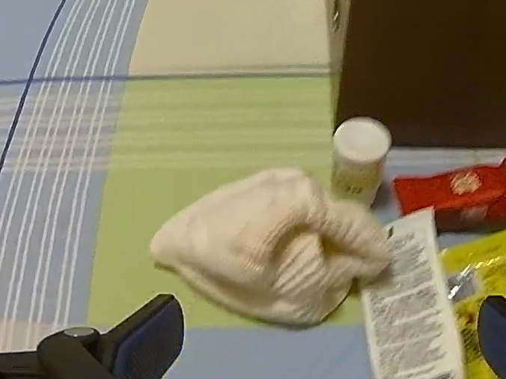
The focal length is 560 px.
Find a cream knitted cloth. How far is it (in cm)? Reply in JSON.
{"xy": [272, 254], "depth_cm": 23.0}
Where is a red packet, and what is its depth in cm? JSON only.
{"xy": [459, 194], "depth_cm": 28.3}
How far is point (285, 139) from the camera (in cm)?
32.9
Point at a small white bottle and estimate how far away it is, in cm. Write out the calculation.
Position in the image: (360, 161)
Edges: (332, 155), (383, 166)
Size in the image = √((383 − 332)² + (166 − 155)²) = 52 px
True size ≈ 2.5 cm
Depth = focal length × true size / size in the image = 560 × 2.5 / 52 = 26.9 cm
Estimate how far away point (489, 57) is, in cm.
27.5
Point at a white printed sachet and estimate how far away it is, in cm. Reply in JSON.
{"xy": [414, 329], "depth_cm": 24.3}
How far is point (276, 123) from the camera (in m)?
0.336
